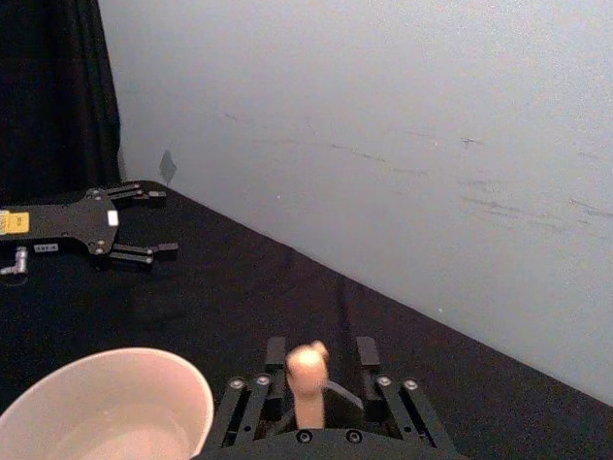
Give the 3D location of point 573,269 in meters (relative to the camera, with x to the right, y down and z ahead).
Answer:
(0.258, 0.038, 0.368)

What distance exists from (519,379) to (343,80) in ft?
1.284

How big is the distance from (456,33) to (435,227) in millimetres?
206

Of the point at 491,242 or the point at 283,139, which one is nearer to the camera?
the point at 491,242

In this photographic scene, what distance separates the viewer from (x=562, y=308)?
0.385 metres

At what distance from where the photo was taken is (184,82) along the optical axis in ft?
2.280

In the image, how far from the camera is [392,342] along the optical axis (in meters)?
0.432

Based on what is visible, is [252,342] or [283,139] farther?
[283,139]

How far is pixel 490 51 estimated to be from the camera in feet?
1.185

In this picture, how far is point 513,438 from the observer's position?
0.332 m

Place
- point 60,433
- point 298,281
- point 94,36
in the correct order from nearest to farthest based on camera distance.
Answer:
1. point 60,433
2. point 298,281
3. point 94,36

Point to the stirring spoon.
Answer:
(306, 381)

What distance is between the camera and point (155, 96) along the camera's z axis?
77.4 centimetres

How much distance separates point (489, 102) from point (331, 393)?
31.9 centimetres

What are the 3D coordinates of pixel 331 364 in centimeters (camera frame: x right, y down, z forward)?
(2.6, 14.0, 39.7)

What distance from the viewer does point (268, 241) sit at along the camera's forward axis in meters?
0.635

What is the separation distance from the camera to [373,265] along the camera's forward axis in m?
0.527

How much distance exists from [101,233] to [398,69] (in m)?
0.353
